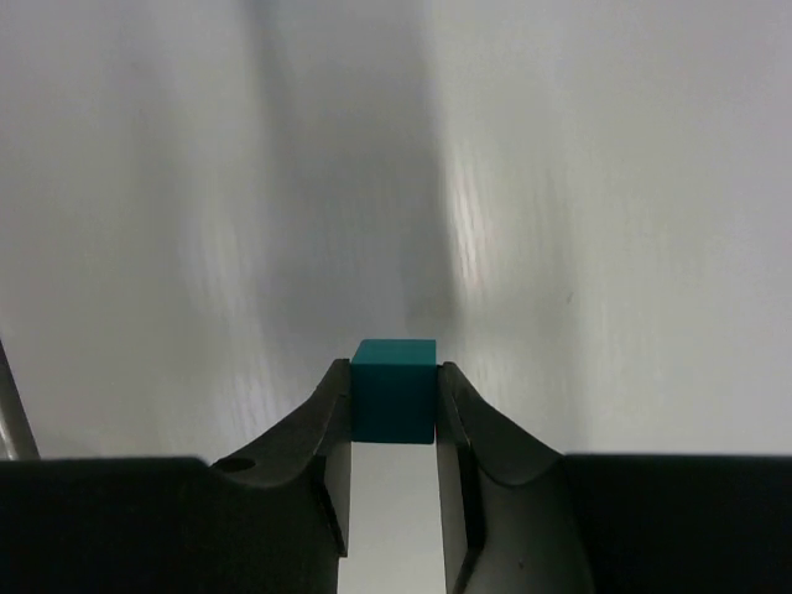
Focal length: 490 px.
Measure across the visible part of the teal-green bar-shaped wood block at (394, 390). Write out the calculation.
Physical size ≈ 3.3 cm
Endpoints: (394, 339), (394, 442)
Apparent size = 442 - 339 = 103 px
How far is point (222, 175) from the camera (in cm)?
18.3
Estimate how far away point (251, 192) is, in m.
0.184
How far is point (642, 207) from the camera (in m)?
0.182
